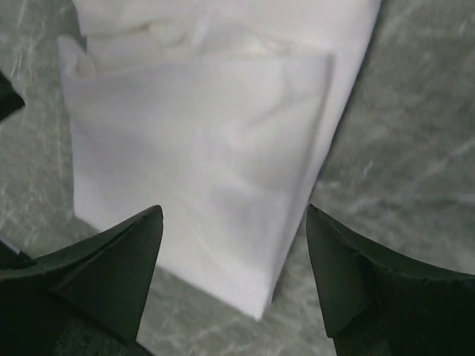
- lateral offset of the white cloth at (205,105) from the gripper fingers, in cm? Use signs: + is right.
= -2.1
